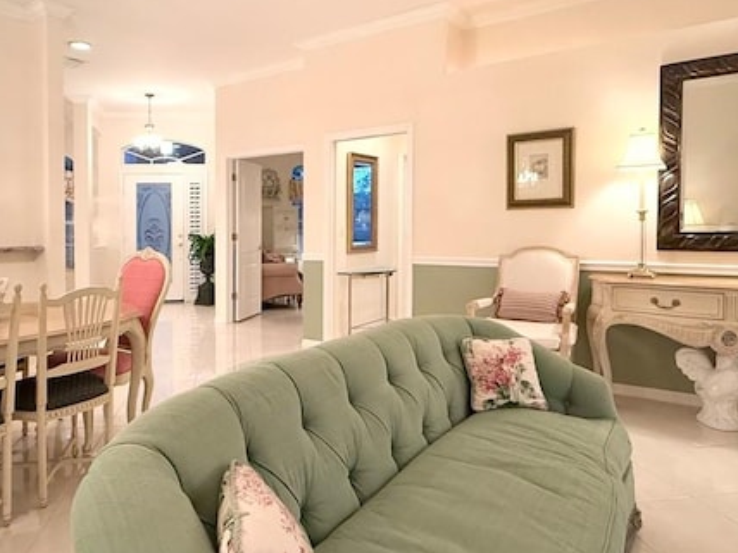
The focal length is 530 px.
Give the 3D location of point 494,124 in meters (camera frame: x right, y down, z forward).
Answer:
(1.01, -1.23, 4.21)

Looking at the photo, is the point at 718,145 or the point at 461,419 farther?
the point at 718,145

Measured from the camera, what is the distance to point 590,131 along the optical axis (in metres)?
3.78

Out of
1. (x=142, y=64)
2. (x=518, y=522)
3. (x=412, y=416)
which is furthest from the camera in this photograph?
(x=142, y=64)

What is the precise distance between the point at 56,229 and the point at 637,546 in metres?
4.60

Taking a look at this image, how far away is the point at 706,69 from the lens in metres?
3.32

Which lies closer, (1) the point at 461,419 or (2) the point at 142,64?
(1) the point at 461,419

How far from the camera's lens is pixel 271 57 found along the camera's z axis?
5.51 m

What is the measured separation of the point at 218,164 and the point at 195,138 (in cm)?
217

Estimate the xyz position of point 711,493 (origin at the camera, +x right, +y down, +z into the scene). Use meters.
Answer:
(1.55, 0.98, 2.47)

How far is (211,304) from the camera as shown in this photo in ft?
27.2

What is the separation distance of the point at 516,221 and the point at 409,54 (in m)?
1.74

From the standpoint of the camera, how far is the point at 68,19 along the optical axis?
14.6 ft

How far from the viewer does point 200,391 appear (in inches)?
51.8

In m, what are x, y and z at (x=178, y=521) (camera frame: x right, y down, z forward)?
(-0.32, 0.41, 0.93)

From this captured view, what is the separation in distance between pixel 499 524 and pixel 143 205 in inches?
323

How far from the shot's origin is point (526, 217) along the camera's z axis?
4129 mm

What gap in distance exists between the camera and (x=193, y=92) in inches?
273

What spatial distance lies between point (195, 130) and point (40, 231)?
421 cm

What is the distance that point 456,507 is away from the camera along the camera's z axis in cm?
144

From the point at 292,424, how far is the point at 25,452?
2.35 meters

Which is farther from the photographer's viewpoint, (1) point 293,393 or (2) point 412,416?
(2) point 412,416

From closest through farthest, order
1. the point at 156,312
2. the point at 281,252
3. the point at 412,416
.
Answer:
the point at 412,416, the point at 156,312, the point at 281,252
